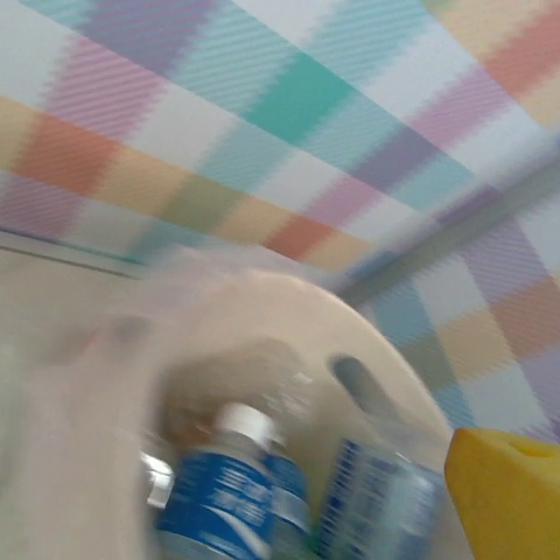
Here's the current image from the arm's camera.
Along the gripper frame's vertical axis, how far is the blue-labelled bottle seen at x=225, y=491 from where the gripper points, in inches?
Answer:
down by 5.2
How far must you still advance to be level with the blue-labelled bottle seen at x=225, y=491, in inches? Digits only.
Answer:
3.9
